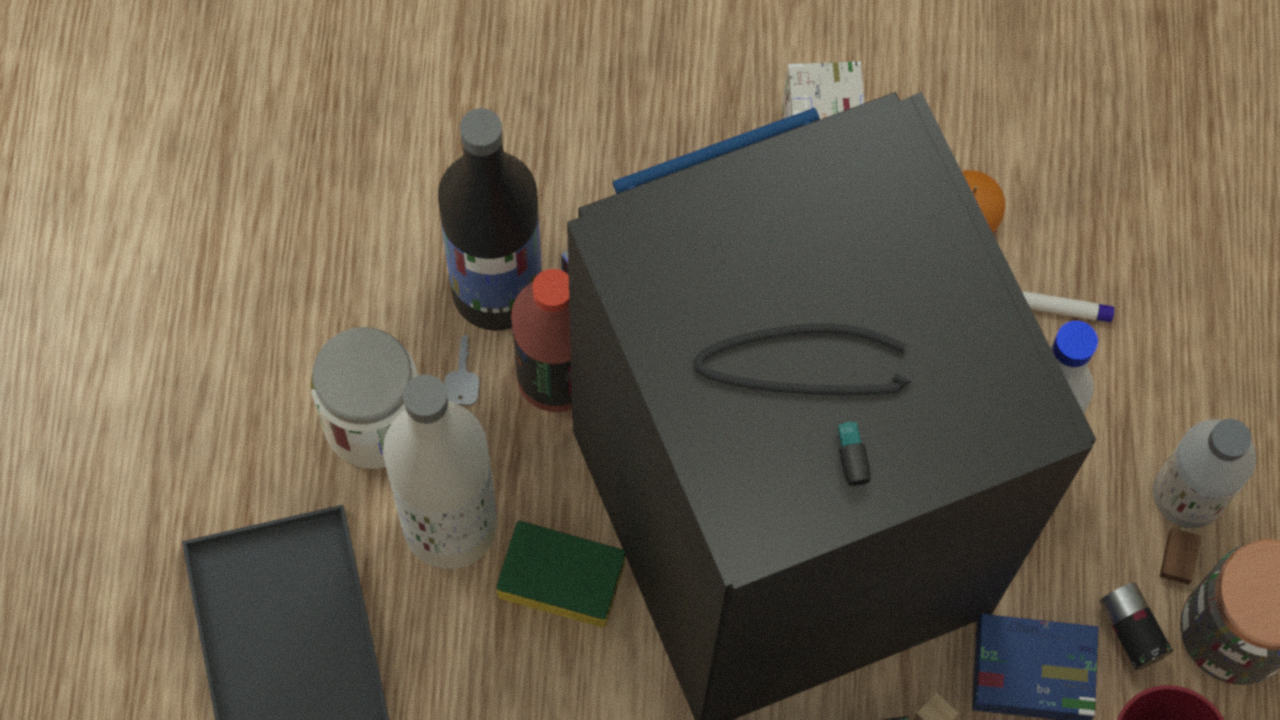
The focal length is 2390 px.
closest between the plug near column 853, row 455 and the sponge near column 561, row 574: plug
sensor-to-spot at pixel column 31, row 33 distance (feet): 6.8
the spot at pixel column 890, row 395 or the battery near column 1135, row 626 in front: spot at pixel column 890, row 395
the spot at pixel column 1044, row 186 depth estimate (feet): 6.7
spatial distance the battery near column 1135, row 626 to the sponge near column 561, row 574 (feet): 1.5
